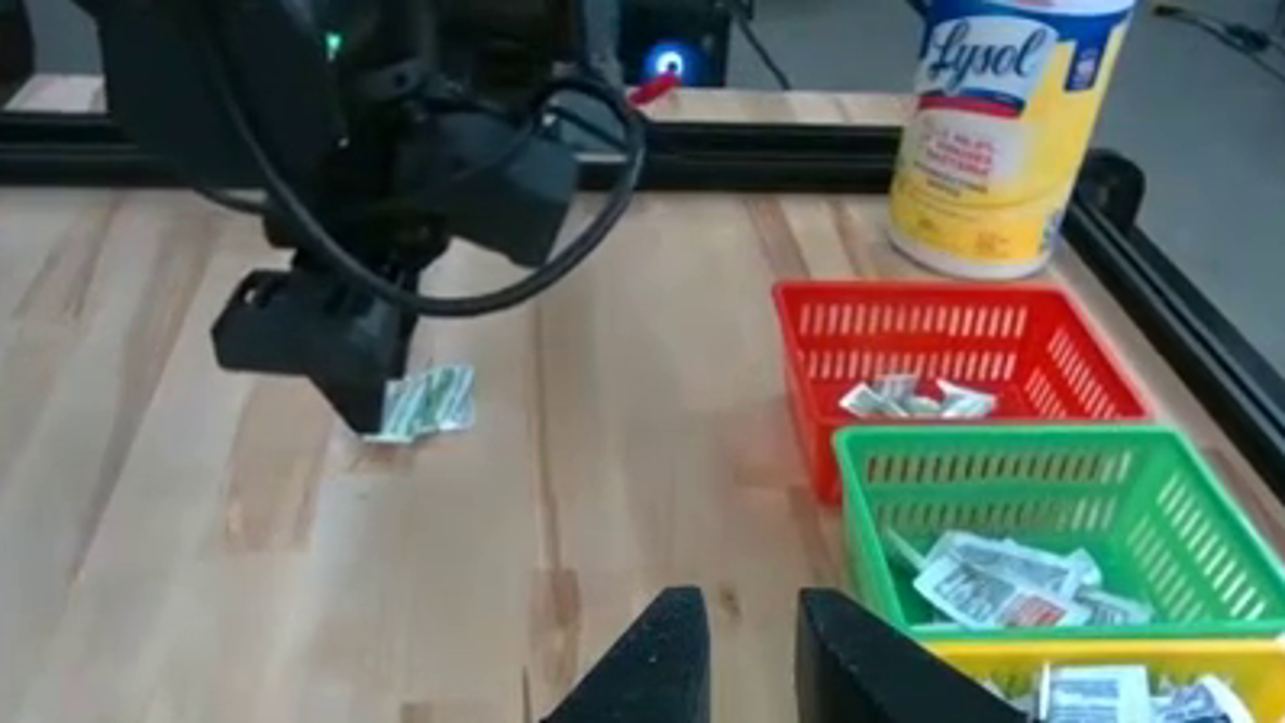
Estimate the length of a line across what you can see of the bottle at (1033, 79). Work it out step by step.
Physical size ≈ 10.1 cm
Edge pixels: (923, 51), (1101, 96)
Size in pixels = √((1101 - 923)² + (96 - 51)²) = 184 px
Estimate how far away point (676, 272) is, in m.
0.629
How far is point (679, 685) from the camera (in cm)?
8.1
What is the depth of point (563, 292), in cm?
60.3
